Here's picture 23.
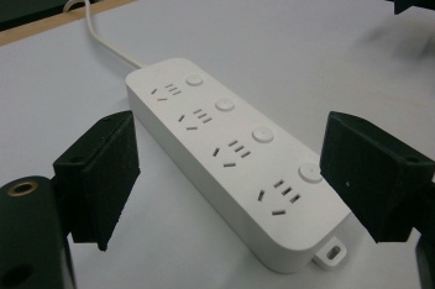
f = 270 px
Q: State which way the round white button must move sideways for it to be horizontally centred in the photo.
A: left
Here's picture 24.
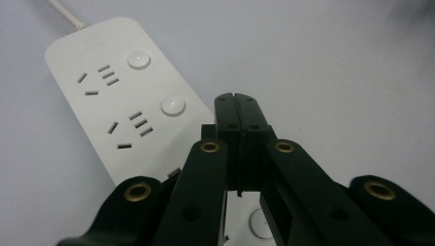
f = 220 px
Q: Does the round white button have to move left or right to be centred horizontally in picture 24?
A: right
